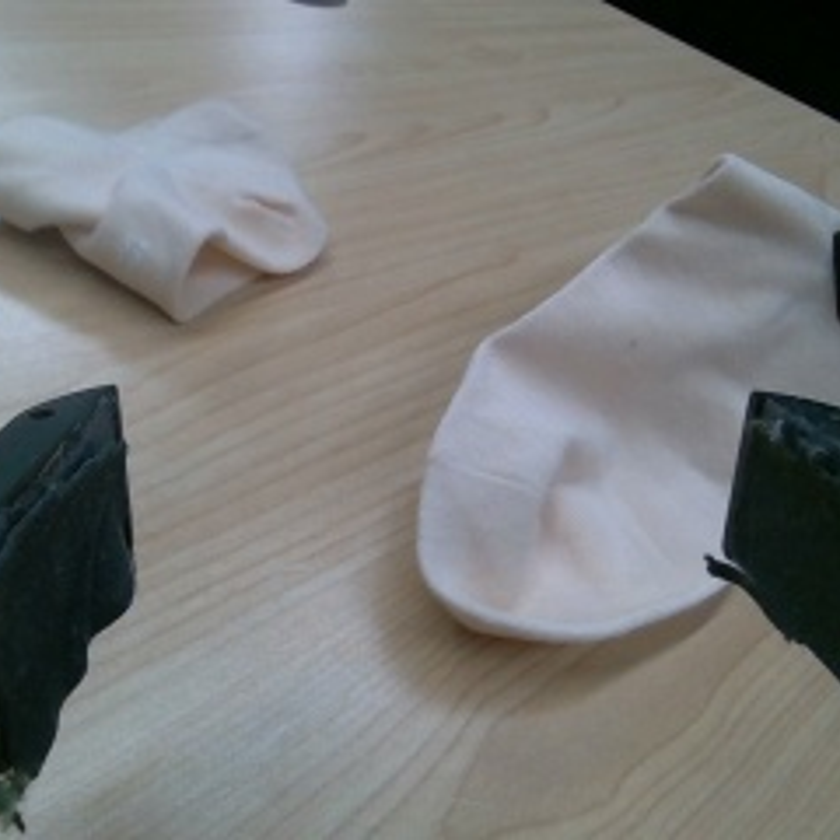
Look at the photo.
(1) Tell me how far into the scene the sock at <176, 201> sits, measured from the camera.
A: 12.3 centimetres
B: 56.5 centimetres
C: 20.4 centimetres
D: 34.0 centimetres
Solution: C: 20.4 centimetres
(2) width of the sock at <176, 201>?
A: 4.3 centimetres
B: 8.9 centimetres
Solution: B: 8.9 centimetres
